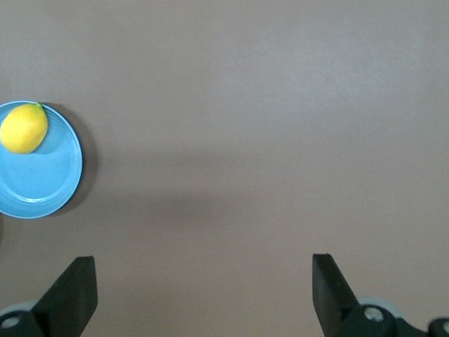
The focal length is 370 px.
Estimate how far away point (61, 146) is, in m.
0.614
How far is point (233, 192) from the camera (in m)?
0.606
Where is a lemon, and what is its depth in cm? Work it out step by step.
Position in the image: (23, 129)
Edge pixels: (23, 104), (23, 152)
Size in pixels = 152 - 104 = 48 px
True size ≈ 7.7 cm
Distance = focal length * true size / size in pixels = 370 * 7.7 / 48 = 59.4 cm
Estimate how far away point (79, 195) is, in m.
0.627
